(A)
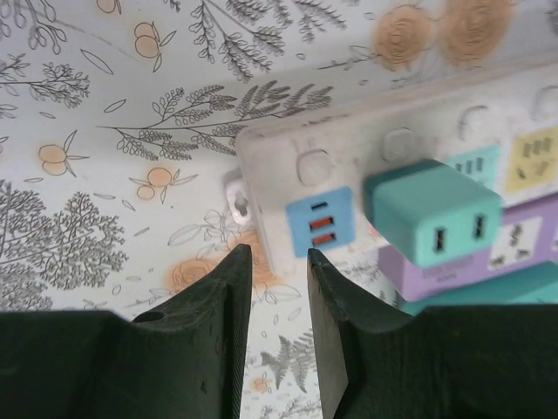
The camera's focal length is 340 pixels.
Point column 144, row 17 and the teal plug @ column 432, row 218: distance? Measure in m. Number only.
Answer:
0.14
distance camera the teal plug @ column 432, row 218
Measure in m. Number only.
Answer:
0.13
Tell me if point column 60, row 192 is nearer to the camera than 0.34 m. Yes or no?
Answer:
yes
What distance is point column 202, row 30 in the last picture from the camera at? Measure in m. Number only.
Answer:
0.15
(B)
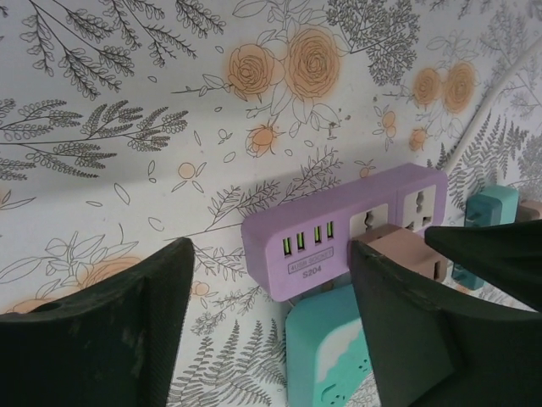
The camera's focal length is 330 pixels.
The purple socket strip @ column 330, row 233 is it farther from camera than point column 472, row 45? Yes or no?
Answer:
no
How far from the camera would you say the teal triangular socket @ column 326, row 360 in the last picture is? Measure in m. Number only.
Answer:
0.22
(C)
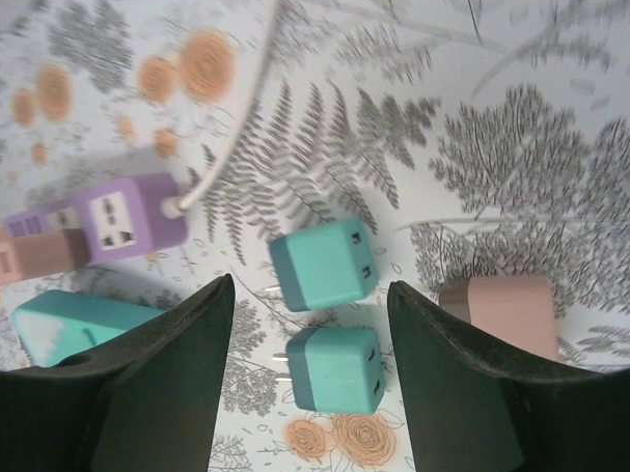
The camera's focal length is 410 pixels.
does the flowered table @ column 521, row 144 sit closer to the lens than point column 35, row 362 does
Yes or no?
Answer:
yes
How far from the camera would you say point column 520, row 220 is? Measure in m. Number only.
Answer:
0.18
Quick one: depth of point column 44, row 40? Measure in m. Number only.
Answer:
0.30
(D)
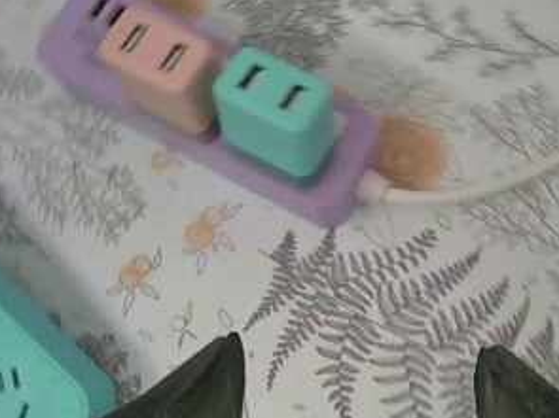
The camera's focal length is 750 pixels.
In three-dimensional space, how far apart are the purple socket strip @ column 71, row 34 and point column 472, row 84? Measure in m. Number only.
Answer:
0.19
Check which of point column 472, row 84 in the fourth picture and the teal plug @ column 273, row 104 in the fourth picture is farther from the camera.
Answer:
point column 472, row 84 in the fourth picture
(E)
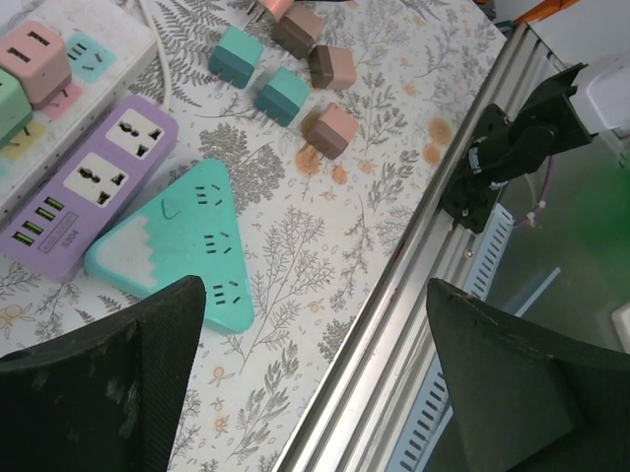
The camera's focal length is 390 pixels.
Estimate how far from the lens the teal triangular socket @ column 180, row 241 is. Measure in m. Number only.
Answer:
0.30
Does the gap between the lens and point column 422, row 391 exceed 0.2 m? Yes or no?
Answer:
yes
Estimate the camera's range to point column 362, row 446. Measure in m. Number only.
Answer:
0.37
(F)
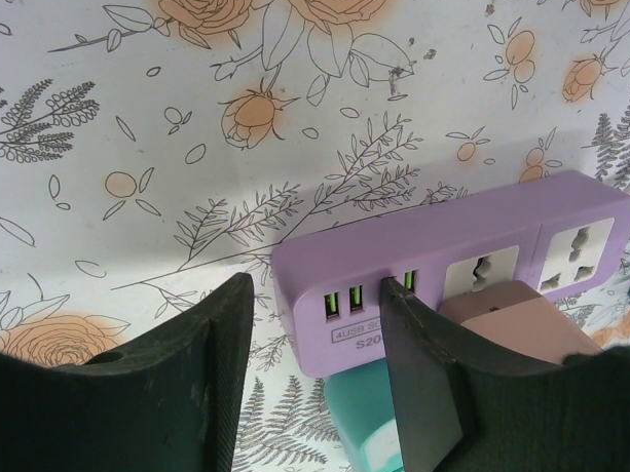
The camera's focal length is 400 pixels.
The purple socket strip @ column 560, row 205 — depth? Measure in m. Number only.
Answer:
0.16
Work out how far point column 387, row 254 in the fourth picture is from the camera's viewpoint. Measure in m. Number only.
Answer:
0.33
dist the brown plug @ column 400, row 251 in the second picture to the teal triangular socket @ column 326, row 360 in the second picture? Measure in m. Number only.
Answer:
0.09
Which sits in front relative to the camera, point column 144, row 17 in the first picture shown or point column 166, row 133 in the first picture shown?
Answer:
point column 144, row 17 in the first picture shown
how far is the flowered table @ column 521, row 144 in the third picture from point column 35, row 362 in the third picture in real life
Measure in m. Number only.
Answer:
0.35
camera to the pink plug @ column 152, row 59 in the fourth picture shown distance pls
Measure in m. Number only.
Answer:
0.29
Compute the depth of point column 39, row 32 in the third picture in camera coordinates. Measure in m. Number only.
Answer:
0.30
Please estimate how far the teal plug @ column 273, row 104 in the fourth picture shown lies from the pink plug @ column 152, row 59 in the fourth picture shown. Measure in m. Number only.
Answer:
0.05
